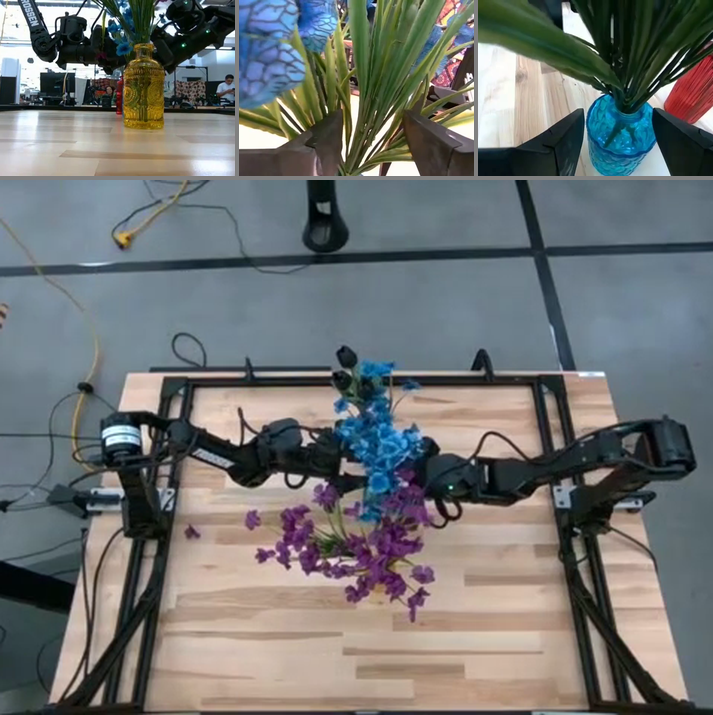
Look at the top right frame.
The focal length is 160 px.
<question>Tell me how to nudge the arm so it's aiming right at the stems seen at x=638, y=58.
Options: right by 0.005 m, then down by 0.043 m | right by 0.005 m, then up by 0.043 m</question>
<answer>right by 0.005 m, then up by 0.043 m</answer>
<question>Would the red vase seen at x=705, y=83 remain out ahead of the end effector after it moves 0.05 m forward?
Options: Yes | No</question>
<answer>Yes</answer>
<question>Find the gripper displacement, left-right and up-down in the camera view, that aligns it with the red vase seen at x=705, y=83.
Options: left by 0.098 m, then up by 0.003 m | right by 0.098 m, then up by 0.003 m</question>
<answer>right by 0.098 m, then up by 0.003 m</answer>
